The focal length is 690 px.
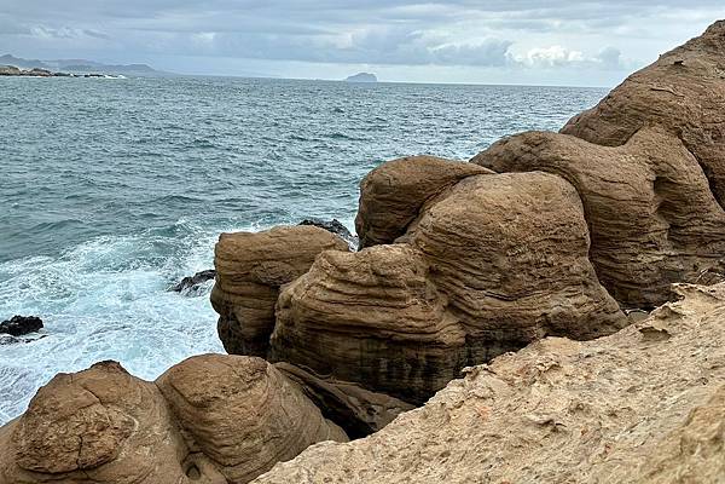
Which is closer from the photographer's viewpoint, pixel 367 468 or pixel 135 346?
pixel 367 468

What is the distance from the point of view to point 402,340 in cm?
965

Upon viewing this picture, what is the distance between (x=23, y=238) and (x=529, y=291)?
818 inches

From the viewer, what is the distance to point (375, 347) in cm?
984

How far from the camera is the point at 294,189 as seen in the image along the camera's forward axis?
1364 inches

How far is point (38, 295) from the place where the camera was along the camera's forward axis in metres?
18.9

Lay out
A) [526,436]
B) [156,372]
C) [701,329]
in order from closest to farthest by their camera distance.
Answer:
1. [526,436]
2. [701,329]
3. [156,372]

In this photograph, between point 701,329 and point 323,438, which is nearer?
point 701,329

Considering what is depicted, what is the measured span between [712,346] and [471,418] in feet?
7.27

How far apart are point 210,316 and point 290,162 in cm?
2750

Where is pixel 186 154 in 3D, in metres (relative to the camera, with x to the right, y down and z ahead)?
(-11.84, -5.90, 46.78)

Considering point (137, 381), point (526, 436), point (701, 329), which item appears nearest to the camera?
point (526, 436)

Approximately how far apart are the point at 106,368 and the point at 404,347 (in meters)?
3.92

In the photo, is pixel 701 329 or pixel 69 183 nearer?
pixel 701 329

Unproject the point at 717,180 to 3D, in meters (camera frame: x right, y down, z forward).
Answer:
(6.32, -1.09, 12.38)

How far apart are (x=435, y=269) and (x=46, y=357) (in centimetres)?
964

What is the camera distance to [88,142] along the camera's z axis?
5094cm

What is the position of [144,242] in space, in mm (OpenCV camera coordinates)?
(-7639, 21, 24328)

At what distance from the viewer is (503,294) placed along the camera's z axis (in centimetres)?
971

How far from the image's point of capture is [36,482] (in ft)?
25.2

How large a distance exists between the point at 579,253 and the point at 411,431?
15.8 feet

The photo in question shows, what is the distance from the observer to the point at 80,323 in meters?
17.0

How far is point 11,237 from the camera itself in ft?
81.3
